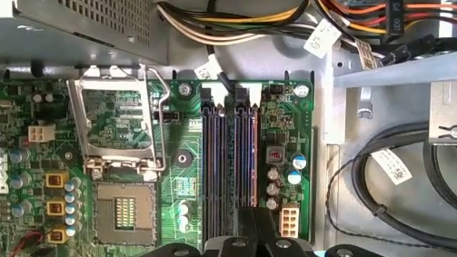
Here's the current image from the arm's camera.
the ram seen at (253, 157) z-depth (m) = 0.218
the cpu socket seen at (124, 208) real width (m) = 0.039
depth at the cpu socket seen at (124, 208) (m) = 0.233
